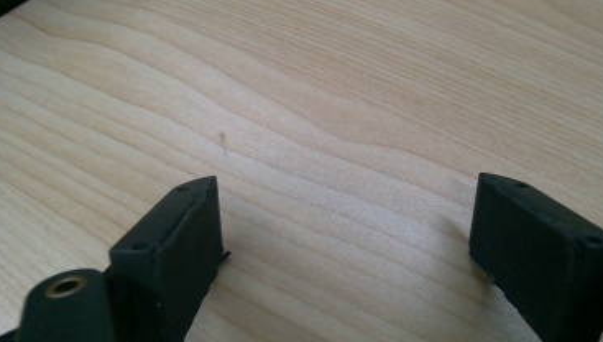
Q: Can you tell how far pixel 521,36 is from the camera? Measure in m. Answer in JSON.
A: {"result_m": 0.146}
Q: How far back from the lens is pixel 252,50? Measure in m. Answer in JSON.
A: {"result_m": 0.146}
Q: How far into the scene is pixel 273,122, counting from the camera? Measure in m. Answer in JSON.
A: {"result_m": 0.127}
Q: Along the viewing direction, how far away is pixel 554,318? Measure in m. Answer in JSON.
A: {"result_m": 0.063}
Q: Give the depth of pixel 225,38 relative to the camera. Measure in m. Answer in JSON.
A: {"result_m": 0.149}
